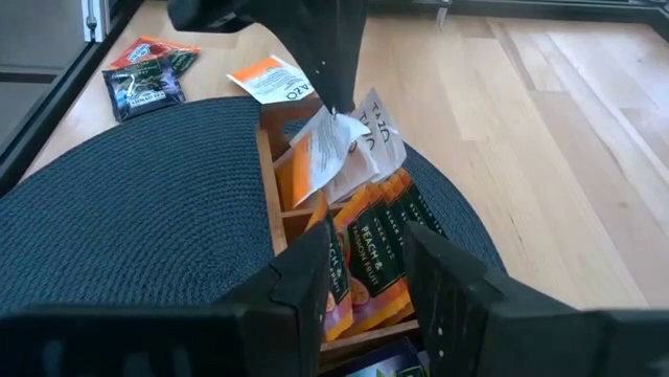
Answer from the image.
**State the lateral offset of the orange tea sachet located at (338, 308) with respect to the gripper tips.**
Compared with the fingertips, the orange tea sachet located at (338, 308) sits off to the side by 10 millimetres to the left.

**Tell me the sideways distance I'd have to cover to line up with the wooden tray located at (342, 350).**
To line the gripper up with the wooden tray, it needs to move 8 millimetres to the left.

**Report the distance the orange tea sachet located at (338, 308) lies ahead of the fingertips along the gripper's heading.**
Moving straight along its axis, the tool tip reaches the level of the orange tea sachet located at (338, 308) after 40 millimetres.

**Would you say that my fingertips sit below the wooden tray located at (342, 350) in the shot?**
No.

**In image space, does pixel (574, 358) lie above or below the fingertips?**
In the picture, pixel (574, 358) is below the fingertips.

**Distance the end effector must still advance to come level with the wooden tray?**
In the gripper's forward direction, the gap from the tips to the wooden tray measures 29 millimetres.

